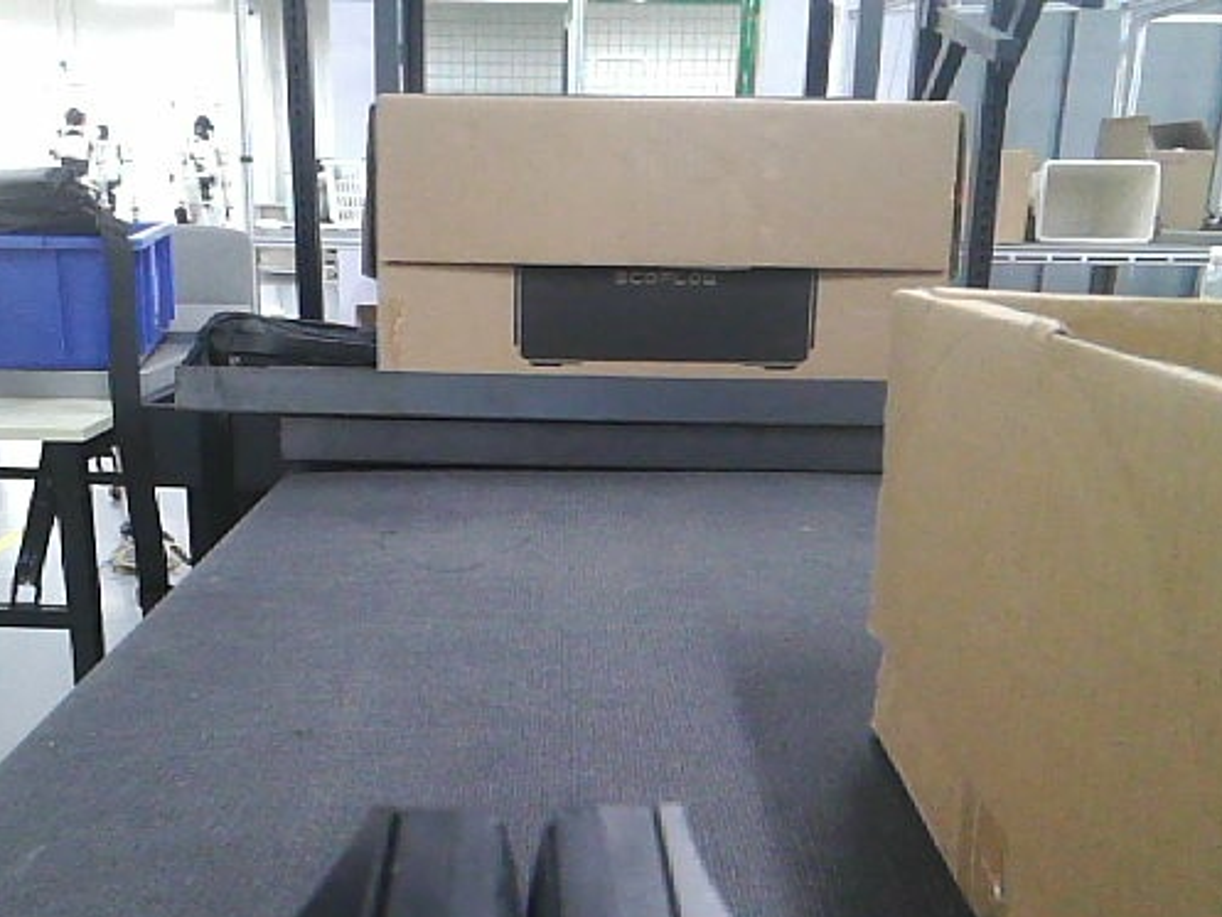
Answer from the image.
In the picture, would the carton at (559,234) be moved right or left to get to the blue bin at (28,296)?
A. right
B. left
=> B
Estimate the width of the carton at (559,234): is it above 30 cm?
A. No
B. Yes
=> A
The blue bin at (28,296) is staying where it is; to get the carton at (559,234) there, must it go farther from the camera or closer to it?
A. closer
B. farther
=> B
